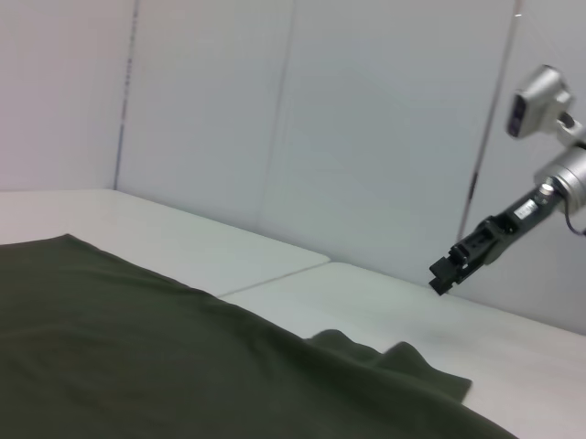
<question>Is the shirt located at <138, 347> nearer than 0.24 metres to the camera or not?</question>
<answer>No</answer>
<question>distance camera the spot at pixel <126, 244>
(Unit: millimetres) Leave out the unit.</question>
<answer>855</answer>
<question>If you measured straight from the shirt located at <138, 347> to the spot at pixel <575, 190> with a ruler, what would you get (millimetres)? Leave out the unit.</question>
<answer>478</answer>
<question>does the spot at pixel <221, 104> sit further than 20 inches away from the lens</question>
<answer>Yes</answer>
